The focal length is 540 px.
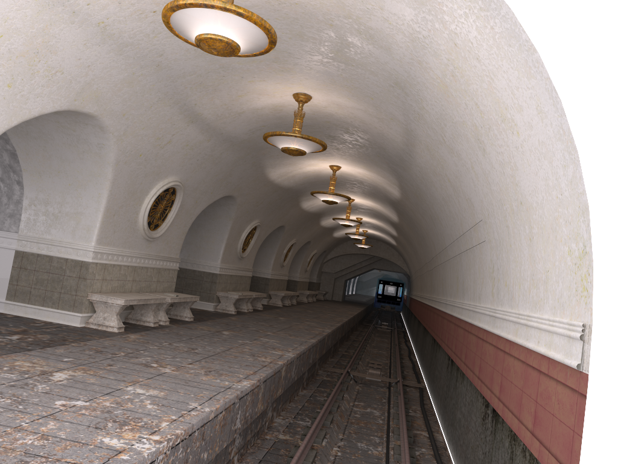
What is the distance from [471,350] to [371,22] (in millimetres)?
4195

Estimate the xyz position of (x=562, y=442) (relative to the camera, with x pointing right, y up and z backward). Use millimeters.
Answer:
(1477, -1224, -3115)

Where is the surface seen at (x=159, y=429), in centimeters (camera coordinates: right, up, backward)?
(-108, -143, -387)

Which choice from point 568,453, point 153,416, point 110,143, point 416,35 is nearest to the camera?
point 568,453

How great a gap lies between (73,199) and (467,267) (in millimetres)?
5995

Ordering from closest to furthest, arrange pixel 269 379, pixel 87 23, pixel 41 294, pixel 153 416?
pixel 153 416 → pixel 87 23 → pixel 269 379 → pixel 41 294

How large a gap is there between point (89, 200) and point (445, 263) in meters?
6.85

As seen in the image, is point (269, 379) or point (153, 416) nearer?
point (153, 416)

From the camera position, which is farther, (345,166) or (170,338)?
(345,166)

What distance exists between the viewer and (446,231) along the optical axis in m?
9.55

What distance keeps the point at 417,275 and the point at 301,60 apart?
1727cm

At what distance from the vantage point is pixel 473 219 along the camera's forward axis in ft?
21.9

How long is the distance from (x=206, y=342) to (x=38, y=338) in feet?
8.26

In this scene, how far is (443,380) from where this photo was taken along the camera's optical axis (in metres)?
10.3

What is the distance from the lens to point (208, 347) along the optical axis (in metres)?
7.94

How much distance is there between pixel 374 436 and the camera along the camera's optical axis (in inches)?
343

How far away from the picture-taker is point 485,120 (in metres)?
4.59

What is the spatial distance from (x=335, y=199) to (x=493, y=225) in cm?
738

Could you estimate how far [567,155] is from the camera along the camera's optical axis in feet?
10.4

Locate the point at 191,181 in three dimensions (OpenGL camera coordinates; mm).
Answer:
(-2268, 969, -10287)

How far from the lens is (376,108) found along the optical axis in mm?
7646

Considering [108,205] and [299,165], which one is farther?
[299,165]

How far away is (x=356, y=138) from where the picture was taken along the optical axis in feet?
32.7
